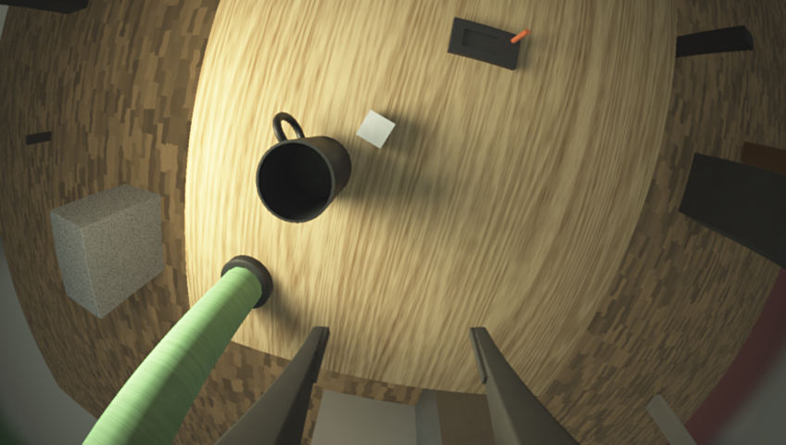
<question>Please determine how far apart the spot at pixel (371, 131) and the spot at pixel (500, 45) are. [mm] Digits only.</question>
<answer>205</answer>
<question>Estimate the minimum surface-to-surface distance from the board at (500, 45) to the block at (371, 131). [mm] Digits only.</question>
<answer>119</answer>
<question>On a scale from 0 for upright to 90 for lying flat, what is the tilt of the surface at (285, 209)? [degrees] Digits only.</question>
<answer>0</answer>
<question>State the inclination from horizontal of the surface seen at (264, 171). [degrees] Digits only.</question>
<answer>90</answer>
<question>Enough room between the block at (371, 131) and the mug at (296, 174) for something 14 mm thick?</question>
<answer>yes</answer>
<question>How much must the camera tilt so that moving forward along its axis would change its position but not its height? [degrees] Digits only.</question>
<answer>72</answer>
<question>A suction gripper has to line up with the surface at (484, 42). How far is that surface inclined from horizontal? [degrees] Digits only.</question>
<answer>0</answer>
